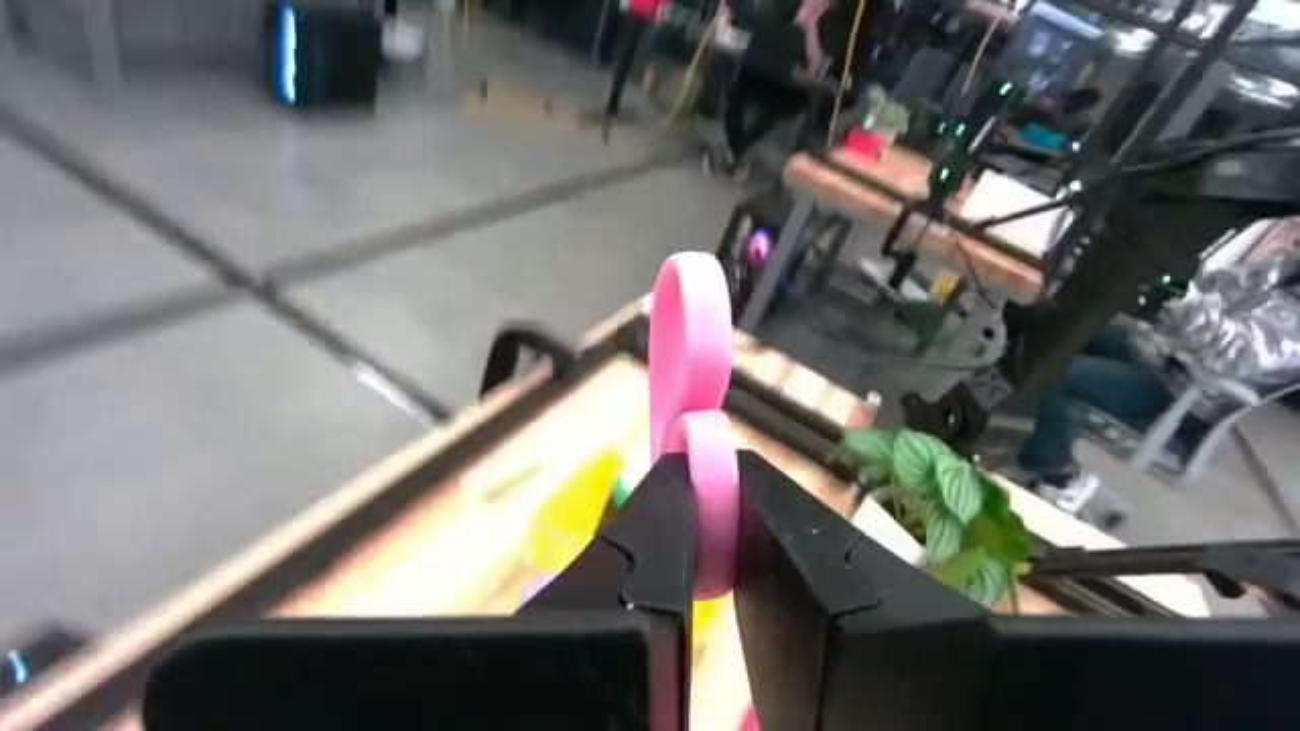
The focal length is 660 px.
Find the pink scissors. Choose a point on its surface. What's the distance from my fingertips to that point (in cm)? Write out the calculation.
Where the fingertips would meet: at (715, 486), depth ≈ 11.0 cm
Pink scissors: at (693, 301), depth ≈ 10.0 cm
Forward = object depth − fingertip depth = 10.0 − 11.0 = -1.0 cm
Right of the fingertips ≈ -0.4 cm
Down from the fingertips ≈ -3.0 cm
Total distance = √(forward² + right² + down²) = √((-1.0)² + (-0.4)² + (-3.0)²) = 3.2 cm
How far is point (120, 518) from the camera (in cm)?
133.6
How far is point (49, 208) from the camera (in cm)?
207.4
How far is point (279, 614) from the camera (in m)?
0.42
